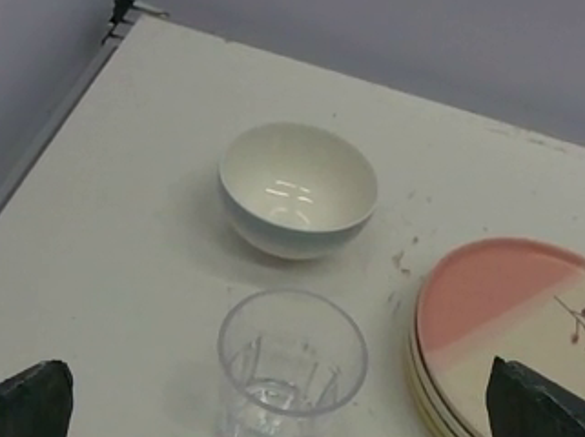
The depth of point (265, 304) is 42 centimetres.
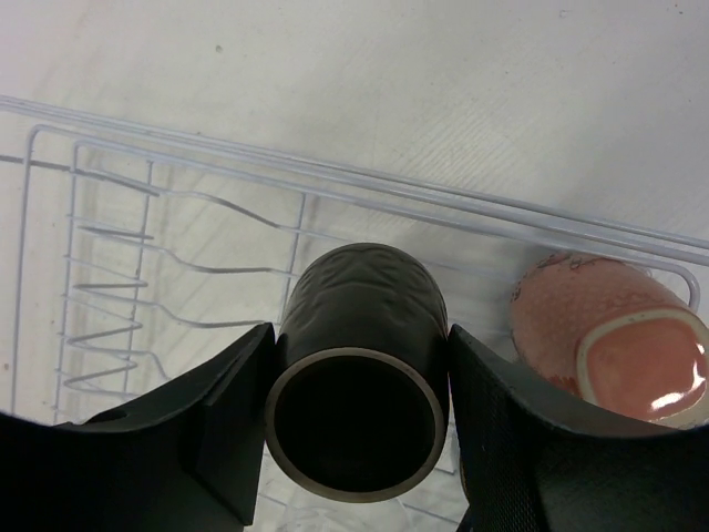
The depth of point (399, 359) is 11 centimetres.
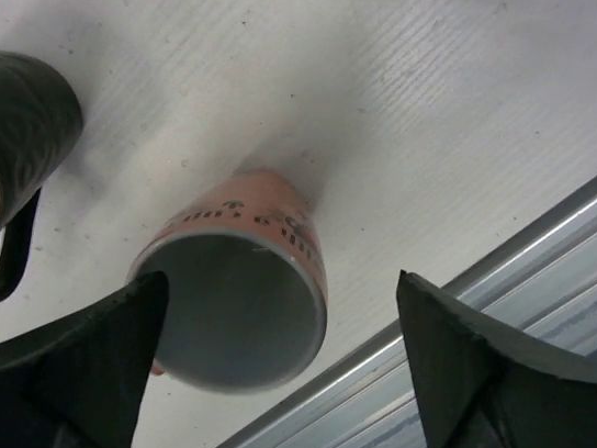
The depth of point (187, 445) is 30 centimetres.
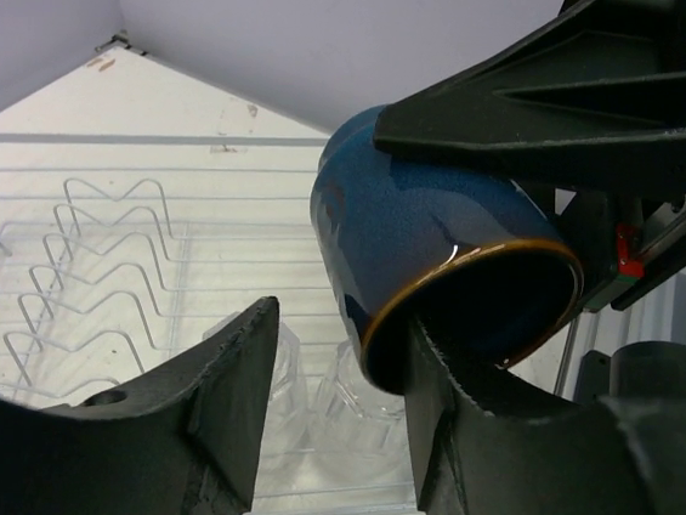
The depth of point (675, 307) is 49 centimetres.
